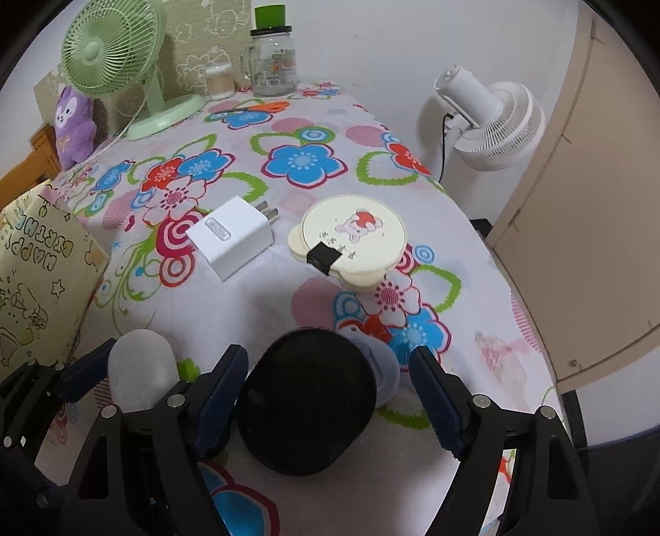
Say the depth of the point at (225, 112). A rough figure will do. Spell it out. three hundred twenty-two millimetres
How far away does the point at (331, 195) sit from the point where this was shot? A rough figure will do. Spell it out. one hundred ninety-nine millimetres
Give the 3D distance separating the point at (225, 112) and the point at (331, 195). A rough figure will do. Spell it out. two hundred ninety-five millimetres
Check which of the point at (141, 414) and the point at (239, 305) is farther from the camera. the point at (239, 305)
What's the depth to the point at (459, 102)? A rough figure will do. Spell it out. four hundred four millimetres
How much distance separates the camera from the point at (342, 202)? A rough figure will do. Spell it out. one hundred eighty-two millimetres
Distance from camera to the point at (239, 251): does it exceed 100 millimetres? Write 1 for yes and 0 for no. 1
